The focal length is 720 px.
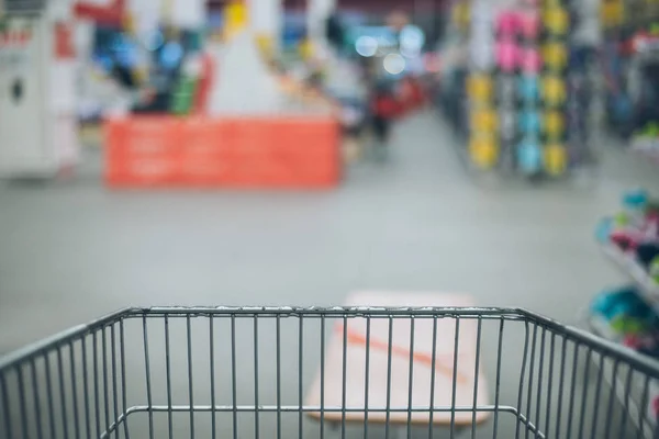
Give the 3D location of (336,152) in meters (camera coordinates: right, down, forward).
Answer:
(0.09, -0.89, 9.57)

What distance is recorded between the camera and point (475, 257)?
5.94 meters

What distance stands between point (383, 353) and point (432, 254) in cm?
356

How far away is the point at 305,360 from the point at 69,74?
773cm

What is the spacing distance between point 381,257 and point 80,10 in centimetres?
643

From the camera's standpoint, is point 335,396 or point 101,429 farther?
point 101,429

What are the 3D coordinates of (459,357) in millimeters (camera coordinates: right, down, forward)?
(452, 479, 2520)

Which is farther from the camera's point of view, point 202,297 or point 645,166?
point 645,166

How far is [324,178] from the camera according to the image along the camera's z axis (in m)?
9.40

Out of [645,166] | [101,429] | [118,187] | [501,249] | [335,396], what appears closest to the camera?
[335,396]

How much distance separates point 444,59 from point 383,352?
22257 millimetres

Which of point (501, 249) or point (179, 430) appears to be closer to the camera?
point (179, 430)

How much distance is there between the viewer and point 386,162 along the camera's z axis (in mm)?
11930

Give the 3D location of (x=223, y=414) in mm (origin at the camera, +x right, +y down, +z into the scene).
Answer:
(-448, 824, 3062)

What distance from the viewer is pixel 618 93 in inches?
645

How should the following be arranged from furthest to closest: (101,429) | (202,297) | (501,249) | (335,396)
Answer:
(501,249)
(202,297)
(101,429)
(335,396)

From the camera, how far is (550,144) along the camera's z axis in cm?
973

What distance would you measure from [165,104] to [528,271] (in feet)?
28.5

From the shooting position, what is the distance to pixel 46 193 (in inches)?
352

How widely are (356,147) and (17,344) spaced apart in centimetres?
974

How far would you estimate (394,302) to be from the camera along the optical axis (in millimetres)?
3076

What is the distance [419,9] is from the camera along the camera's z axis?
30359mm

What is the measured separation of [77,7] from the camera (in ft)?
32.6
